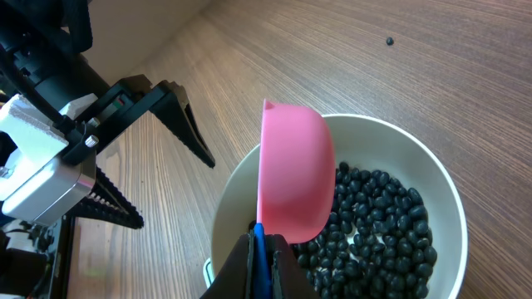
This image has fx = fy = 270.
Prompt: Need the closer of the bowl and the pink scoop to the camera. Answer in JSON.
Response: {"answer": "pink scoop"}

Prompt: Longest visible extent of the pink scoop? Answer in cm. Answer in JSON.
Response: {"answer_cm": 6.8}

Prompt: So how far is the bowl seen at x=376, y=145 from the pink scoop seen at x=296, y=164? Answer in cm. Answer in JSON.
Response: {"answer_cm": 10.9}

